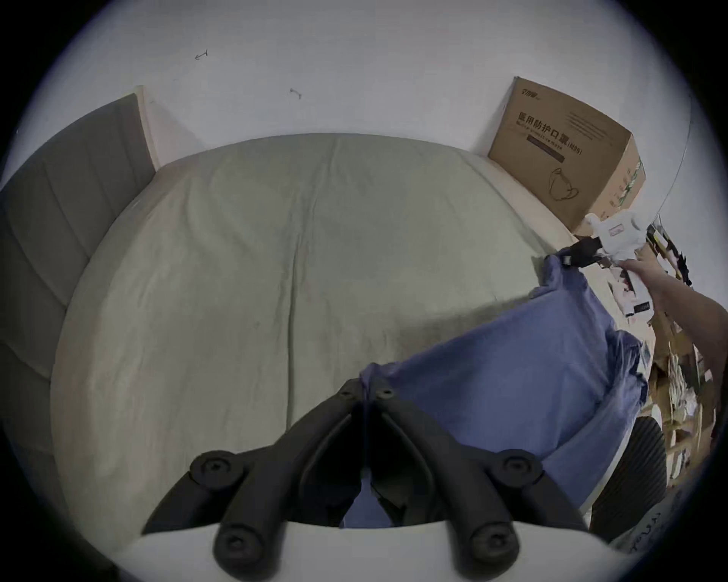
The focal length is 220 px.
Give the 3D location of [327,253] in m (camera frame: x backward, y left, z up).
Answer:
(-0.277, 0.048, 0.050)

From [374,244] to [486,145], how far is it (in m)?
1.036

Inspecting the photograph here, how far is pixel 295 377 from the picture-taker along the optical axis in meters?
0.182

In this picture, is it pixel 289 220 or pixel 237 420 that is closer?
pixel 237 420

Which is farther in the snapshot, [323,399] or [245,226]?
[245,226]

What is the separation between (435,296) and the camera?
0.844 feet

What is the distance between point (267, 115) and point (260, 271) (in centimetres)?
70.2

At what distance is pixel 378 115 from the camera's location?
645 mm

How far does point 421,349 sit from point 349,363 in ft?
0.249

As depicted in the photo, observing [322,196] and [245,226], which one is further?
[322,196]

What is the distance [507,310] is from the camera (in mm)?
259

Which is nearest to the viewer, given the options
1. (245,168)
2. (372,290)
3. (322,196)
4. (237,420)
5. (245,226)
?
(237,420)

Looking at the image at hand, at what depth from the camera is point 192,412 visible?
0.462 ft

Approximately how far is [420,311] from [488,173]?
0.718m

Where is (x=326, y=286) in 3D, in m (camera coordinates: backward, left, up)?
(-0.246, 0.044, 0.007)

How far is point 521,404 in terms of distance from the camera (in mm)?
159

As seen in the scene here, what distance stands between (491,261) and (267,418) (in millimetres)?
373

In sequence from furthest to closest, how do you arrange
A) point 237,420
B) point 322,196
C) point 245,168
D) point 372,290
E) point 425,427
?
point 245,168 > point 322,196 > point 372,290 > point 237,420 > point 425,427

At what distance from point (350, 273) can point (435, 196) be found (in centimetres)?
29.7

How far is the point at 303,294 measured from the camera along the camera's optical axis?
0.771 ft

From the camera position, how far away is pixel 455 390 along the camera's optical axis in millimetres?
160

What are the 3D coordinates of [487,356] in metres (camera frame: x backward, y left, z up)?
(-0.180, -0.118, -0.062)

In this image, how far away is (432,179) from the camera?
0.476m
